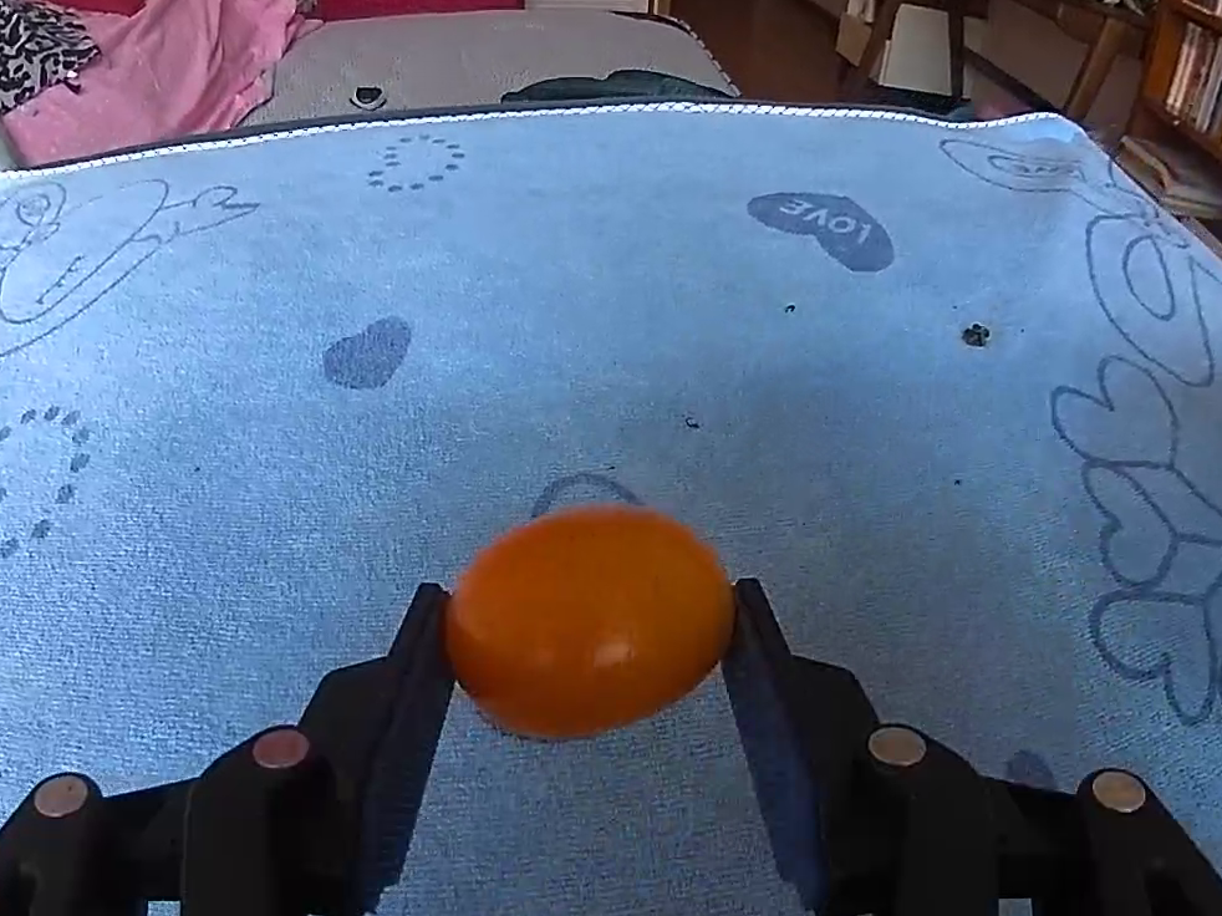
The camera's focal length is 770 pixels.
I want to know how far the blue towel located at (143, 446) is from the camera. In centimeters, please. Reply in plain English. The distance between the lens and the blue towel located at (143, 446) is 22.1cm.
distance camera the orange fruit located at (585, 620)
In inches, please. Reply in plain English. In this image, the depth of the orange fruit located at (585, 620) is roughly 4.0in.
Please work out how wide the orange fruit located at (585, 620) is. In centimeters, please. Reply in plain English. A gripper closing on the orange fruit located at (585, 620) needs an opening of about 4.2cm.
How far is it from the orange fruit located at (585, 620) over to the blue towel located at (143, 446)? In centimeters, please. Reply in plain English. The blue towel located at (143, 446) lies at a distance from the orange fruit located at (585, 620) of about 18.9cm.
